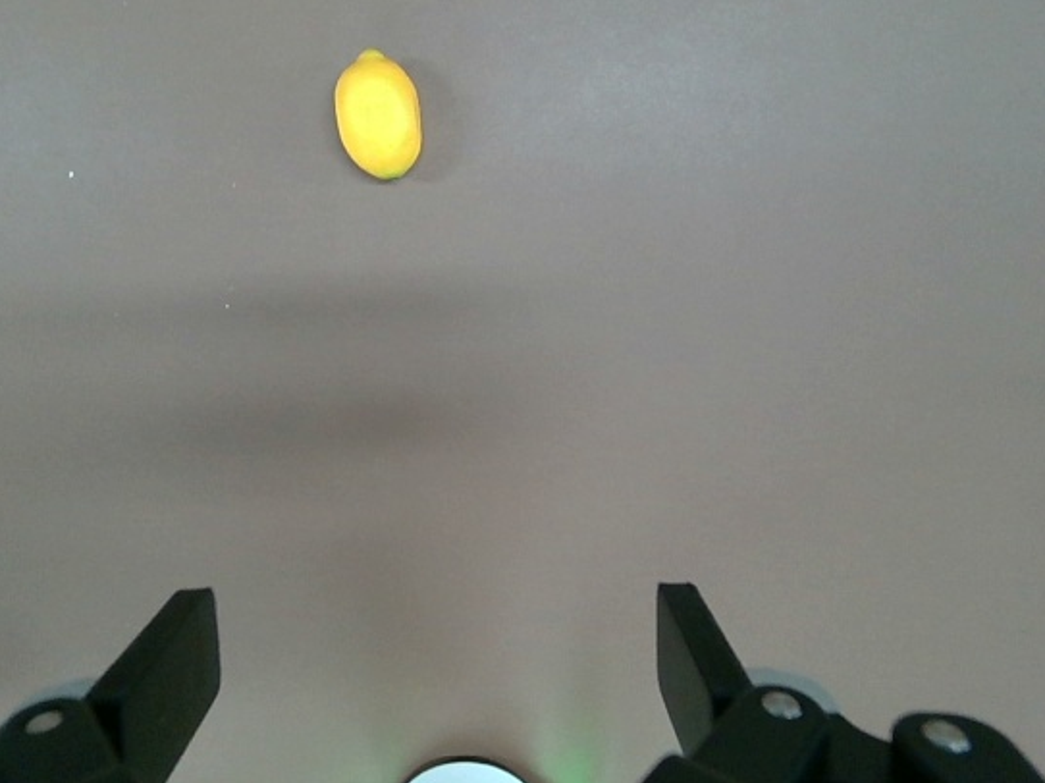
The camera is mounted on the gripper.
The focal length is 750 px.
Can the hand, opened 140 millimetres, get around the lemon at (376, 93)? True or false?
True.
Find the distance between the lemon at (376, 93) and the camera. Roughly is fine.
Approximately 519 millimetres.
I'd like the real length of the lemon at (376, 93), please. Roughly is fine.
I make the lemon at (376, 93) about 91 millimetres.
